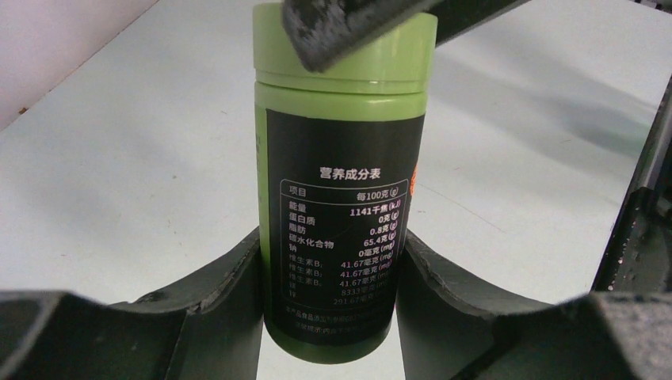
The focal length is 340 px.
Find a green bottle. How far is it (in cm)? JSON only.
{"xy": [340, 142], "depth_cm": 8.3}
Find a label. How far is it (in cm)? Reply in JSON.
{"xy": [340, 229], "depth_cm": 9.2}
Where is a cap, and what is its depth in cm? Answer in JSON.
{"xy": [357, 72], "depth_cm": 7.8}
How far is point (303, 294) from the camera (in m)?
0.10
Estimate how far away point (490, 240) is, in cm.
36.6
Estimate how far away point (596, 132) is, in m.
0.41
